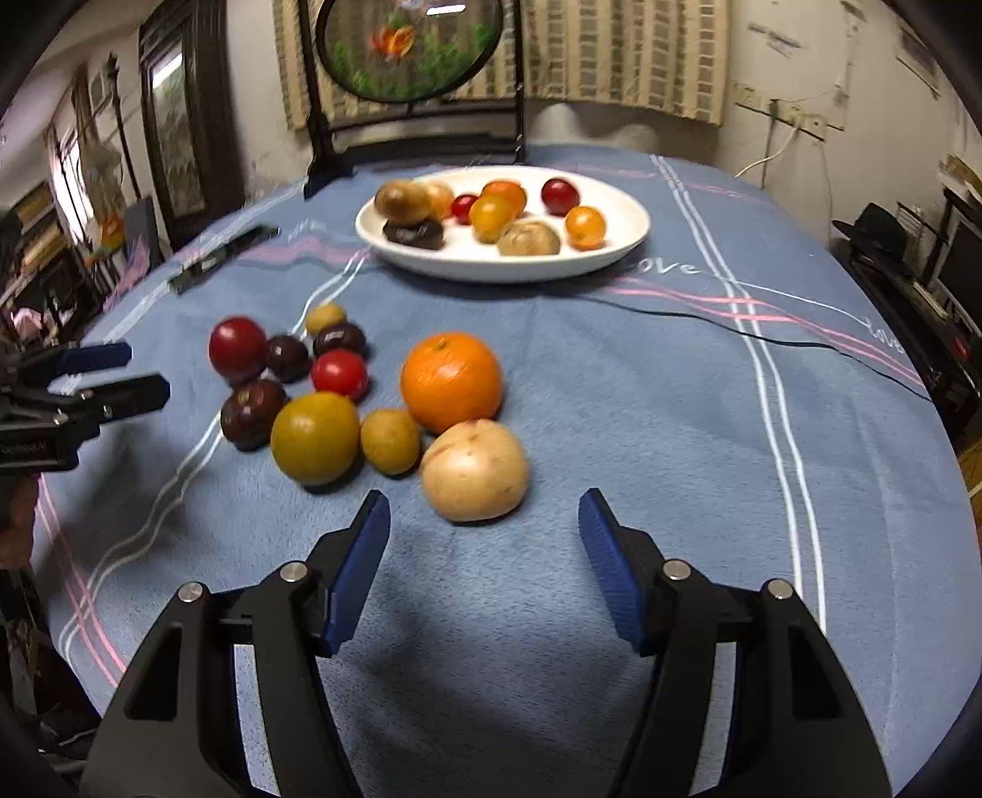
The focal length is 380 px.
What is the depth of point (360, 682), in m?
0.098
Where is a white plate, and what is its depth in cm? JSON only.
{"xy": [468, 261], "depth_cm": 21.6}
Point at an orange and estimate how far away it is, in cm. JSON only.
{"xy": [452, 375], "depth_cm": 15.2}
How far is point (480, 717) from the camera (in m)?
0.090
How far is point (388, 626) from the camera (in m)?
0.114
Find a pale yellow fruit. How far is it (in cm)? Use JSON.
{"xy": [475, 469], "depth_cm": 12.9}
